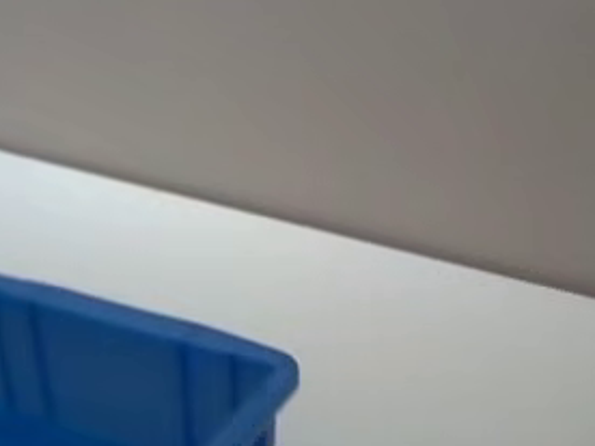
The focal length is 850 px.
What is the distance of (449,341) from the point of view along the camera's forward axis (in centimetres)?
48.1

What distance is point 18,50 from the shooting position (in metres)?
0.68

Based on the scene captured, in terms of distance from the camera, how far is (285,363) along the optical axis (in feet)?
1.11

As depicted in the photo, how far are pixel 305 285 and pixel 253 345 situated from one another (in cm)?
18.9

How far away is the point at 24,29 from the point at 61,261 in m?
0.21

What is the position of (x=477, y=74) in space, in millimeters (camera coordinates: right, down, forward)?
(117, -97, 544)

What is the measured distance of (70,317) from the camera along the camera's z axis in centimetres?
37.3

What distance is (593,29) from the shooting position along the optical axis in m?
0.51

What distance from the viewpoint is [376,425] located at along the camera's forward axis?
0.42 m

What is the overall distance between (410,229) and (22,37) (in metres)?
0.32

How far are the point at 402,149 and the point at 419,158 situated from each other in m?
0.01

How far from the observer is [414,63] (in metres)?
0.56

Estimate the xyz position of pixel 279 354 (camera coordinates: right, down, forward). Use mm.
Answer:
(-6, 53, 343)

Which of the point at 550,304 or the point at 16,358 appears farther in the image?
the point at 550,304

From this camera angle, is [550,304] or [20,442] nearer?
[20,442]

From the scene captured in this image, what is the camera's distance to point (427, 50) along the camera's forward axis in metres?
0.55

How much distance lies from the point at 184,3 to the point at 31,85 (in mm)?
152

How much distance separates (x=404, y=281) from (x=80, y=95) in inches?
11.56

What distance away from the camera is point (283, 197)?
2.084ft

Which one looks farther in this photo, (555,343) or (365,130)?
(365,130)

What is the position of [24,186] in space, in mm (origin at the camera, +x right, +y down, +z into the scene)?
(-192, -26, 650)
